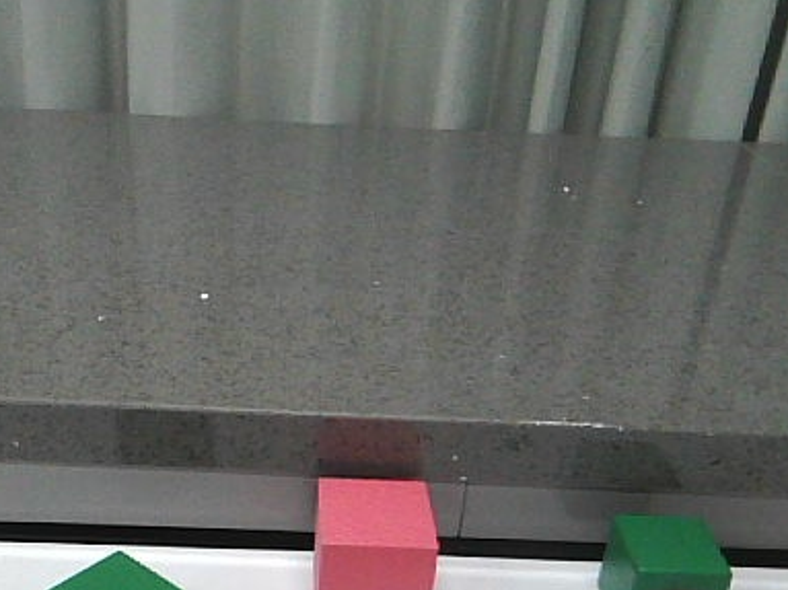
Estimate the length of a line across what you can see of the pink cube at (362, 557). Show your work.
True span ~ 6.0 cm
Edge pixels: (315, 556), (434, 559)
Span in pixels = sqrt((434 - 315)**2 + (559 - 556)**2) = 119 px
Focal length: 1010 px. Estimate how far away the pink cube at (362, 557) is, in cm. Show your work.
Depth = focal length * true span / span in pixels = 1010 * 6.0 / 119 = 50.9 cm
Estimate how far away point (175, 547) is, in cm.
59.8
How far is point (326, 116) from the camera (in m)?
1.099
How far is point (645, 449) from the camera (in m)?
0.553
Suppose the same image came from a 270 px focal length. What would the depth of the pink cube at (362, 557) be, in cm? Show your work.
Depth = focal length * true span / span in pixels = 270 * 6.0 / 119 = 13.6 cm
